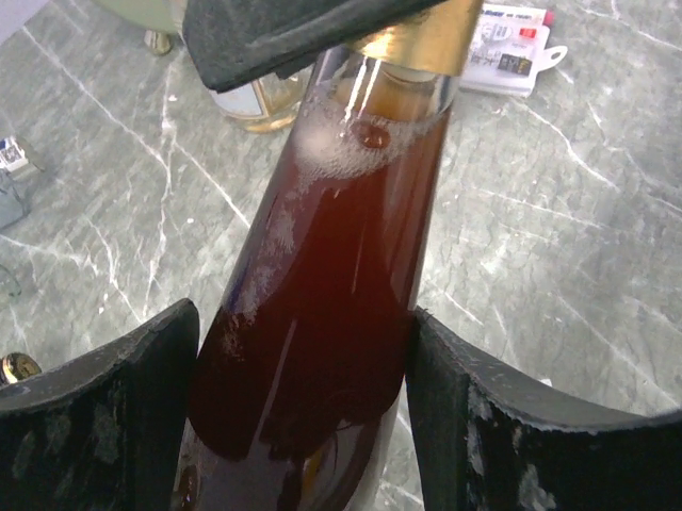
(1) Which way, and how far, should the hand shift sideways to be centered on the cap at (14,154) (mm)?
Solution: Just about 232 mm left.
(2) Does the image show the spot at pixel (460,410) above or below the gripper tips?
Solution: The spot at pixel (460,410) appears below the gripper tips in the image.
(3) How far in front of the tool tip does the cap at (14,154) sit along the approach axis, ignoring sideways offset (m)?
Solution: Something like 0.20 m.
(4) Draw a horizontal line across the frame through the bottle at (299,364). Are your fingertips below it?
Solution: No.
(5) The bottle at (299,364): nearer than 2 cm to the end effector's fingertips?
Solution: No
